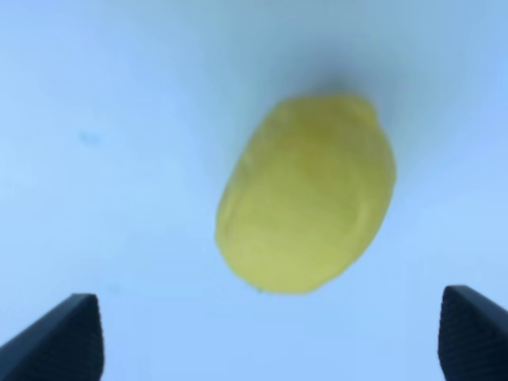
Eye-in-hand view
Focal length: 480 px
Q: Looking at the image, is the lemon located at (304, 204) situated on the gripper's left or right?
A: Right!
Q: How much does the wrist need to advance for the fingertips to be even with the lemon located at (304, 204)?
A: Roughly 2.7 in ahead of the tips.
